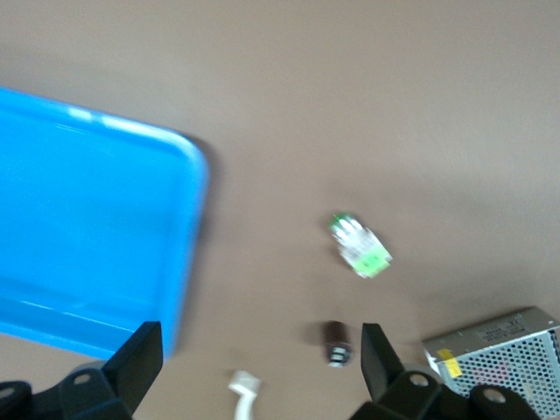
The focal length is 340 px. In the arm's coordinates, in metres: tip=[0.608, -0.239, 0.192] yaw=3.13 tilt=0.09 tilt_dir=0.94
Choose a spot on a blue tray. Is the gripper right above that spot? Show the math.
Blue tray: at (101, 190)
Where the gripper would land: (283, 241)
Error right in the image: about -0.195 m
Error up in the image: about 0.057 m
Image right, in the arm's axes = (cos(yaw), sin(yaw)) = (cos(3.13), sin(3.13)) = (-1.000, 0.012)
Image up, in the arm's axes = (-sin(yaw), cos(yaw)) = (-0.012, -1.000)
Move = error right * image right + error up * image up = -0.195 * (-1.000, 0.012) + 0.057 * (-0.012, -1.000) = (0.194, -0.059) m
Goal = tip + move = (0.608, -0.239) + (0.194, -0.059) = (0.802, -0.298) m
Length of the move = sqrt(0.194^2 + (-0.059)^2) = 0.203 m
Lined up (within 0.02 m)? 0.203 >= 0.02, so no
